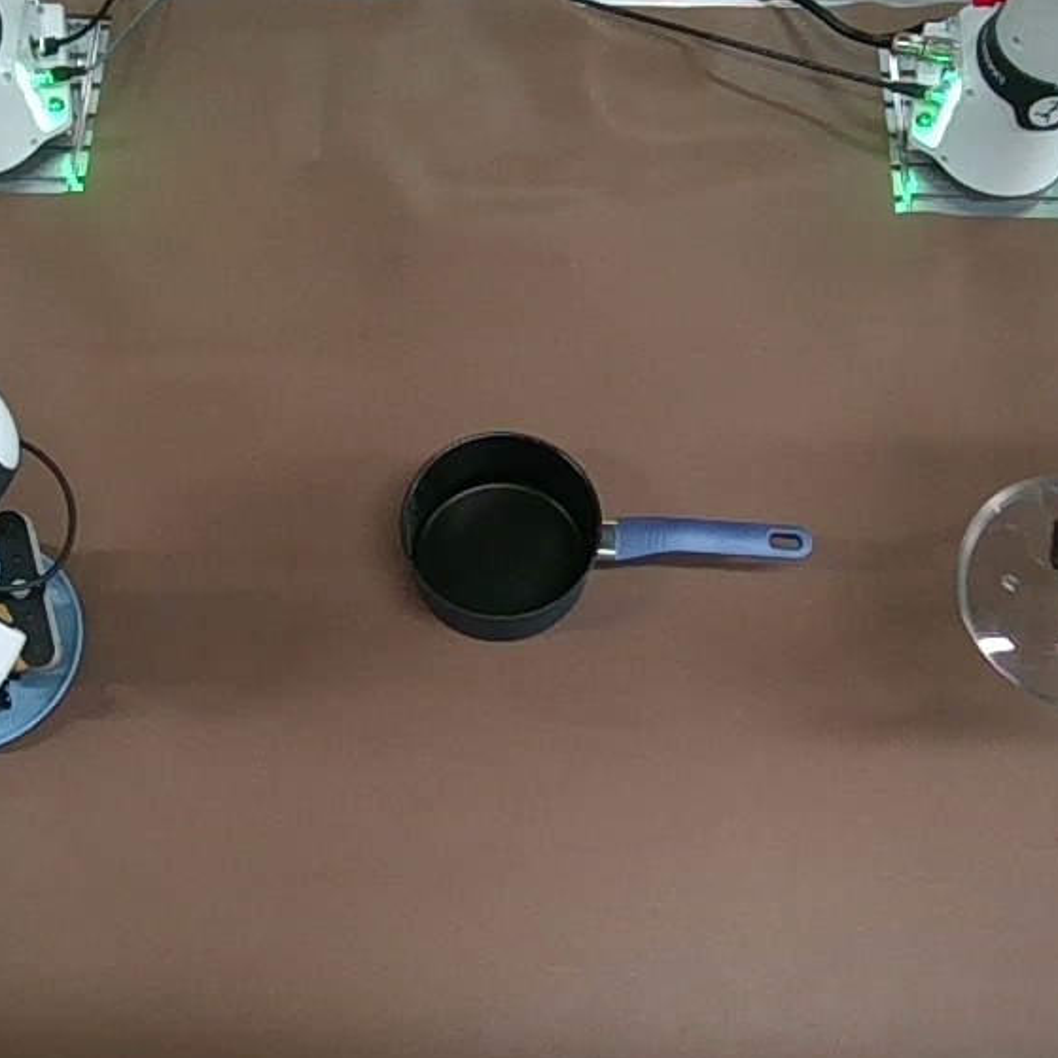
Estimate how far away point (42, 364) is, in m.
1.190
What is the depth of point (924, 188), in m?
1.266
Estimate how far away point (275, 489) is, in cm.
114.9
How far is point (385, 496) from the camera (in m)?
1.144
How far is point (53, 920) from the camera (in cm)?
102.3
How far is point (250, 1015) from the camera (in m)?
1.001
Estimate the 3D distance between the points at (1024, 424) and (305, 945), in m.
0.814
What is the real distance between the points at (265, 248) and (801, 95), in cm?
57.9
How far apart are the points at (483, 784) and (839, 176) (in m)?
0.723
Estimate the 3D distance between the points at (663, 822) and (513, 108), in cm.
74.4
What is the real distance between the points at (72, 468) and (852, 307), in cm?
76.6
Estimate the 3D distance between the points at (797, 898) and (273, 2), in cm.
105.9
